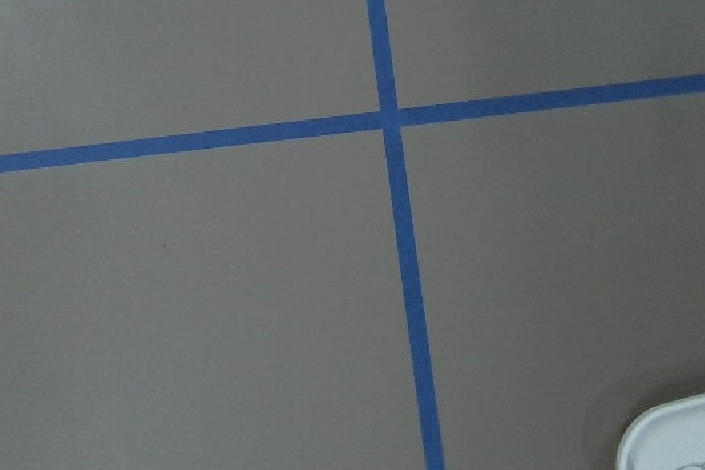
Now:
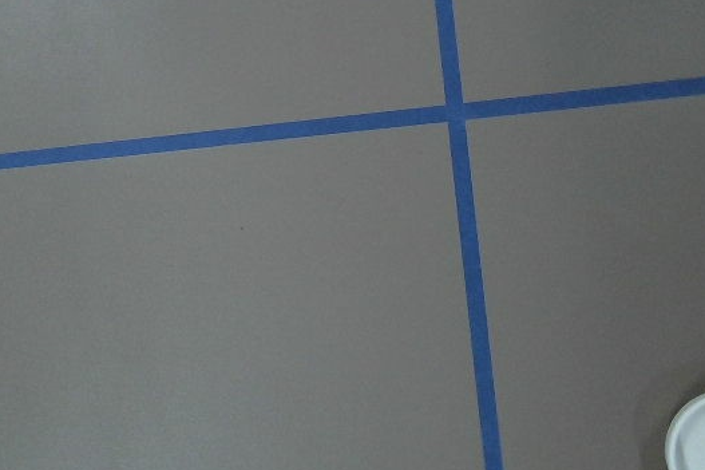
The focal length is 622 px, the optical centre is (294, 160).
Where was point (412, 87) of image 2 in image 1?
[345, 93]
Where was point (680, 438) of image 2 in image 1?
[632, 451]
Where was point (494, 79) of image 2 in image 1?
[428, 84]
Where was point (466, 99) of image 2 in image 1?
[400, 105]
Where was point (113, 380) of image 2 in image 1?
[18, 421]
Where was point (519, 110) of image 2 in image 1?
[454, 115]
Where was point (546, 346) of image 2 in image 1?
[489, 362]
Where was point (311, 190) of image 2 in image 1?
[239, 203]
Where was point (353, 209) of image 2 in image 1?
[285, 222]
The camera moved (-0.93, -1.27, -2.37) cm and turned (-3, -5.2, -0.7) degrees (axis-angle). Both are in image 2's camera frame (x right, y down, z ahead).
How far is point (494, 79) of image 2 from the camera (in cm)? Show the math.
Match in image 1: (428, 84)
Lens distortion: small
Without the rotation = (428, 84) rotated by (3, 5.2, 0.7) degrees = (491, 50)
Disparity in y = 50 − 79 = -29 px
Pixels from centre = 50 − 160 = -110 px
Depth = (focal length × move down − pixels from centre × move ahead) ÷ disparity = (622 × (-1.27) − (-110) × (-2.37)) ÷ (-29) = (-789.94 − 260.7) ÷ (-29) = -1050.64 ÷ (-29) = 36.2 cm
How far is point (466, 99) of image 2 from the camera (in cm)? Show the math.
Match in image 1: (400, 105)
Lens distortion: small
Without the rotation = (400, 105) rotated by (3, 5.2, 0.7) degrees = (461, 72)
Disparity in y = 72 − 99 = -27 px
Pixels from centre = 72 − 160 = -88 px
Depth = (focal length × move down − pixels from centre × move ahead) ÷ disparity = (622 × (-1.27) − (-88) × (-2.37)) ÷ (-27) = (-789.94 − 208.56) ÷ (-27) = -998.5 ÷ (-27) = 37.0 cm
